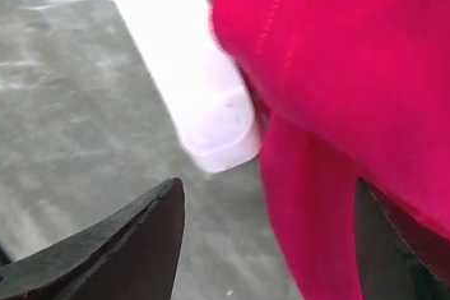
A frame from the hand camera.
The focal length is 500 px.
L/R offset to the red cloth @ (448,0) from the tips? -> 4.8 cm to the right
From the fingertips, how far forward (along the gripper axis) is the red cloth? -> 3.0 cm
